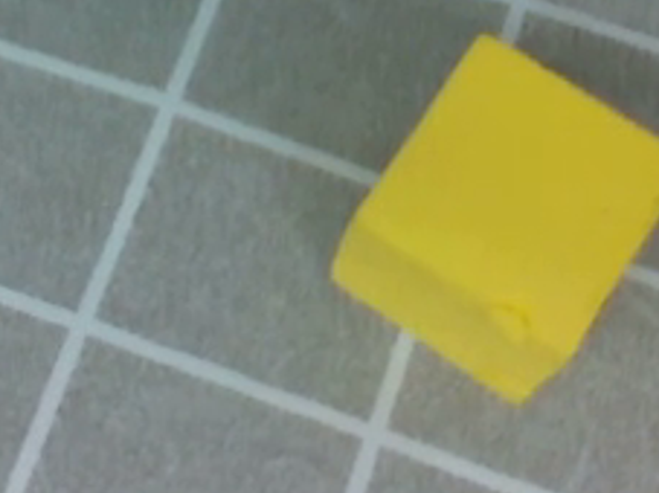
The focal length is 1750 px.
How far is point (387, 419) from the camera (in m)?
0.27
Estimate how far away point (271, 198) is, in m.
0.28
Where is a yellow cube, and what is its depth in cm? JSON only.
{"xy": [497, 233], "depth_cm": 24.6}
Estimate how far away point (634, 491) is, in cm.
26.8
